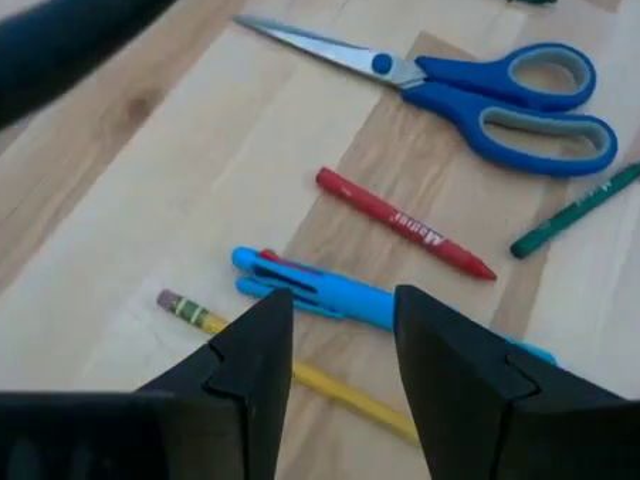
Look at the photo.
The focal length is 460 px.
Is the green crayon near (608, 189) neither right of the centre nor in the exact middle of the photo?
no
Is the green crayon farther from the left or right edge of the photo?
left
If the photo were flipped vertically, which side would the yellow pencil near (179, 304) be on, left or right?
left
If motion from the yellow pencil near (179, 304)'s position to the red pencil near (337, 186)'s position continued one more equal step, would it end up to the right or left of the red pencil near (337, 186)?
right
A scanner reads this picture one horizontal line at a time, beginning with the bottom line. Which of the green crayon or the yellow pencil near (179, 304) does it reach first?
the yellow pencil
